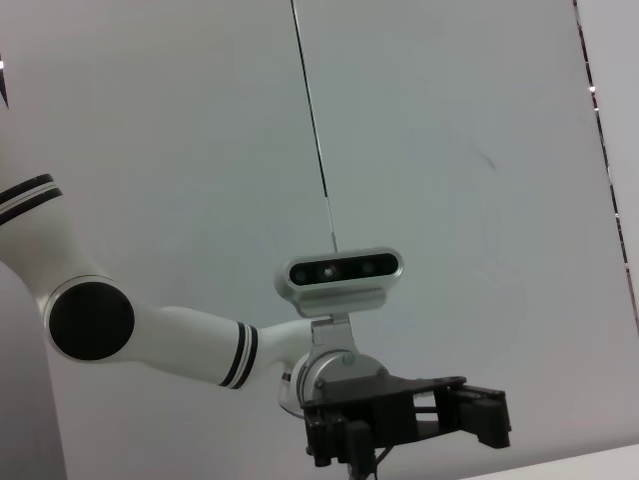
Depth comparison of pixel <49, 205> and pixel <66, 391>: the farther is pixel <66, 391>.
Of the two, pixel <159, 319> and pixel <448, 111>, the farther is pixel <448, 111>.
The depth of pixel <350, 212> is 814 millimeters.
Pixel <66, 391> lies at a distance from pixel <49, 205> of about 407 millimeters.
From where the picture was taken, pixel <32, 92> is about 793 millimeters away.
